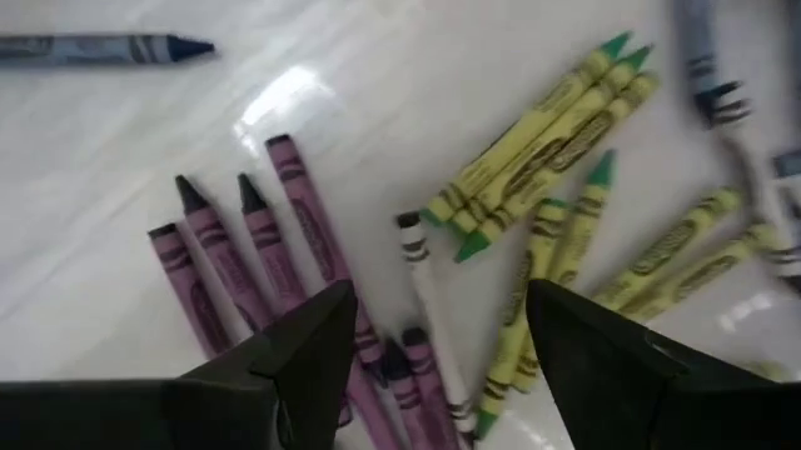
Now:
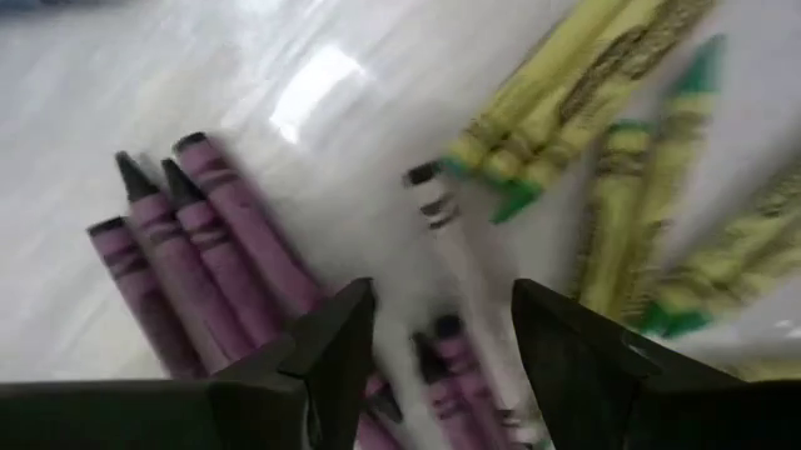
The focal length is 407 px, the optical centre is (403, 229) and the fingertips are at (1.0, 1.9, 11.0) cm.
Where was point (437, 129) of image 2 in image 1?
[420, 191]
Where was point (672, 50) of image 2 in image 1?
[585, 155]
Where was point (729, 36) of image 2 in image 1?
[619, 151]
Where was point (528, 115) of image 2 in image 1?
[484, 189]
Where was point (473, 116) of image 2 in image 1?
[446, 185]
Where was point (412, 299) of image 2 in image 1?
[388, 313]
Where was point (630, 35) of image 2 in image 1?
[557, 142]
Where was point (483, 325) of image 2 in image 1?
[442, 337]
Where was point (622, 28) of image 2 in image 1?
[553, 136]
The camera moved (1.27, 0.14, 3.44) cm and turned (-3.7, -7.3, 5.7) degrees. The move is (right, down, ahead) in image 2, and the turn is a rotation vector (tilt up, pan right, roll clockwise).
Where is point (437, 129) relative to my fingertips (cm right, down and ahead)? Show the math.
In image 1: (420, 191)
Lens distortion: small
Corrected for the turn = (420, 191) rotated by (3.7, 7.3, -5.7) degrees = (468, 159)
Parallax in x = 468 - 437 = 31 px
Pixels from centre = 468 - 403 = 65 px
Depth = (focal length * move right - pixels from centre * move ahead) / parallax = (407 * 1.27 - 65 * 3.44) / 31 = (516.89 - 223.6) / 31 = 293.29 / 31 = 9.5 cm
Right of the camera = (x - centre x) * depth / focal length = (437 - 403) * 9.5 / 407 = 0.8 cm
Down from the camera = (y - centre y) * depth / focal length = (129 - 229) * 9.5 / 407 = -2.3 cm
Offset = (right, down, depth) - fingertips = (0.8, -2.3, 9.5) - (1.0, 1.9, 11.0) = (-0.2, -4.2, -1.5) cm
Is that point where the fingertips would close? no
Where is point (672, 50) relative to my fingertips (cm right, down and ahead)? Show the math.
In image 1: (585, 155)
Lens distortion: small
Corrected for the turn = (585, 155) rotated by (3.7, 7.3, -5.7) degrees = (644, 99)
Parallax in y = 99 - 50 = 49 px
Pixels from centre = 99 - 229 = -130 px
Depth = (focal length * move down - pixels from centre * move ahead) / parallax = (407 * 0.14 - (-130) * 3.44) / 49 = (56.98 - (-447.2)) / 49 = 504.18 / 49 = 10.3 cm
Right of the camera = (x - centre x) * depth / focal length = (672 - 403) * 10.3 / 407 = 6.8 cm
Down from the camera = (y - centre y) * depth / focal length = (50 - 229) * 10.3 / 407 = -4.5 cm
Offset = (right, down, depth) - fingertips = (6.8, -4.5, 10.3) - (1.0, 1.9, 11.0) = (5.8, -6.4, -0.7) cm
Is that point where the fingertips would close? no
